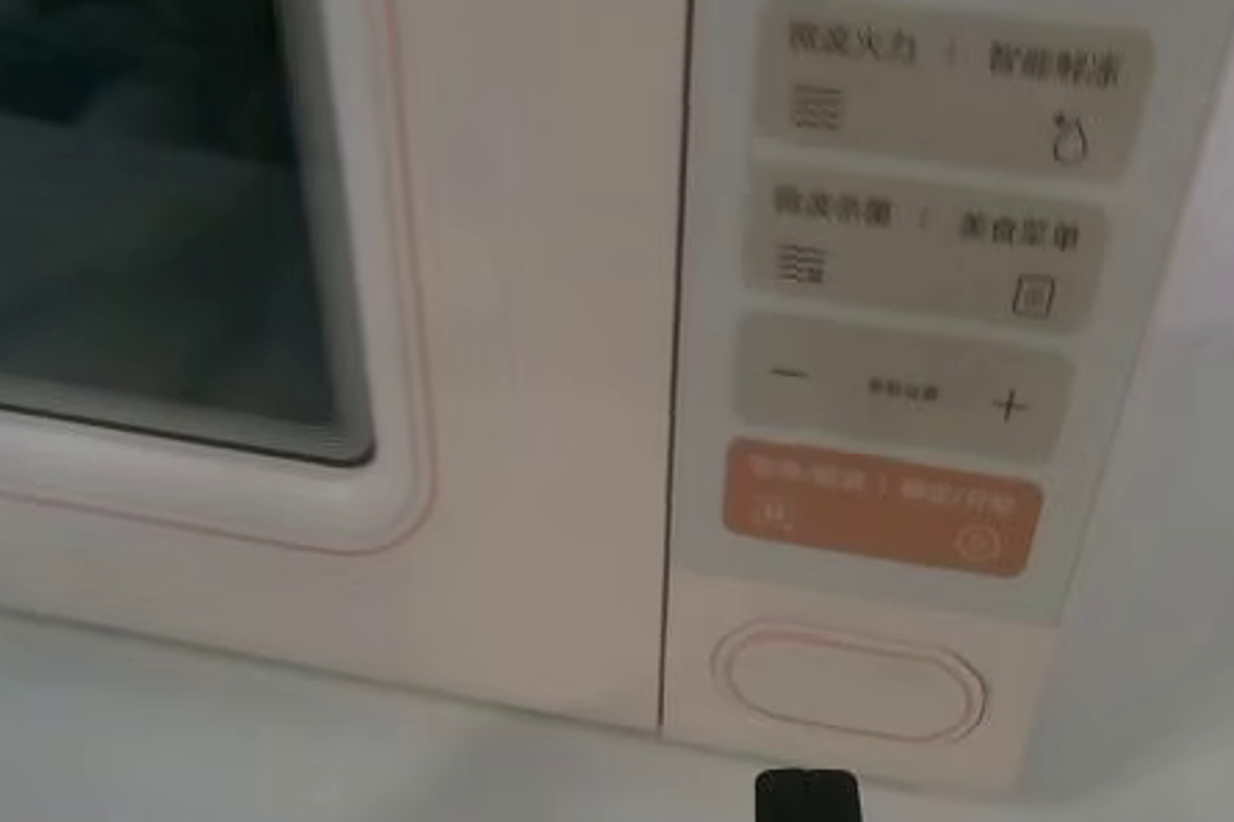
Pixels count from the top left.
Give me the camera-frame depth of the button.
Roughly 23.1 cm from the viewpoint.
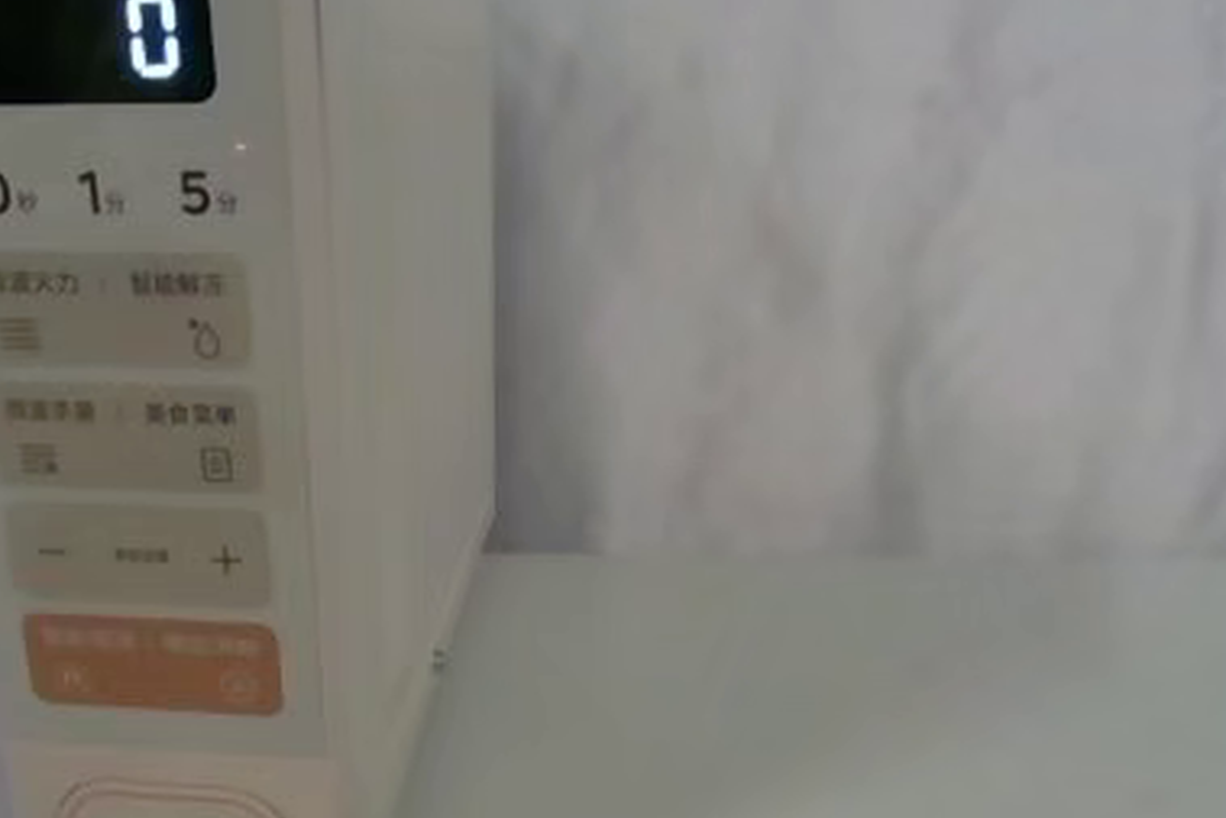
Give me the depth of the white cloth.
Roughly 56.3 cm from the viewpoint.
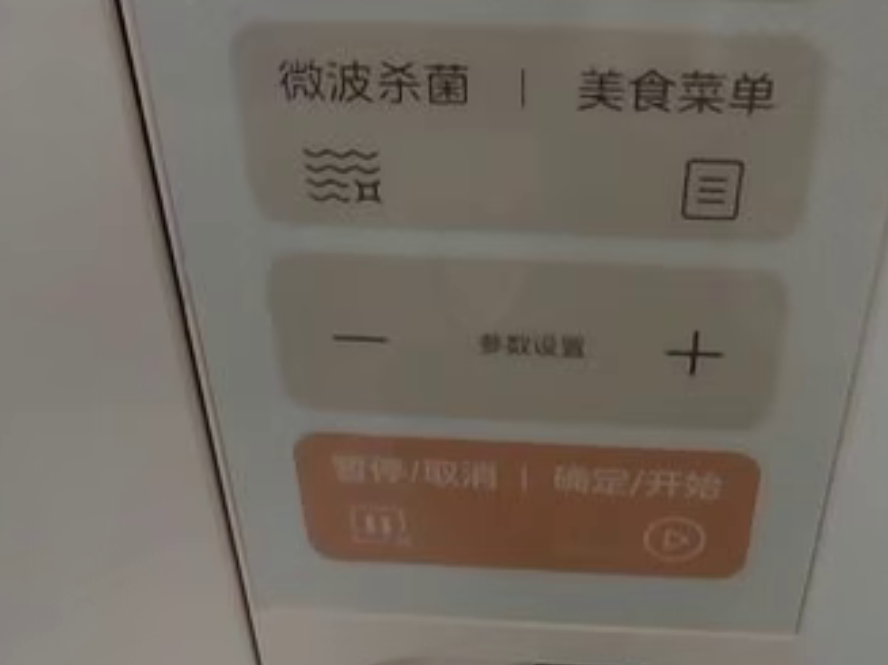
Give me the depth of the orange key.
Roughly 13.8 cm from the viewpoint.
